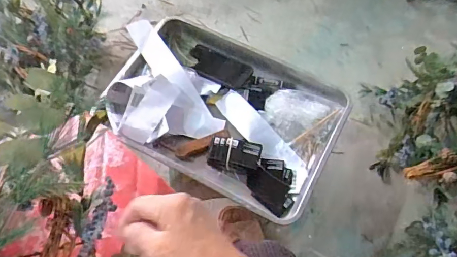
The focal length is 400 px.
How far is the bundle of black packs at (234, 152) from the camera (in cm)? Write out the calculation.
Endpoints: (208, 150), (260, 159)
True size ≈ 10.9 cm
Apparent size = √((260 - 208)² + (159 - 150)²) = 53 px
Depth = focal length × true size / apparent size = 400 × 10.9 / 53 = 82.3 cm
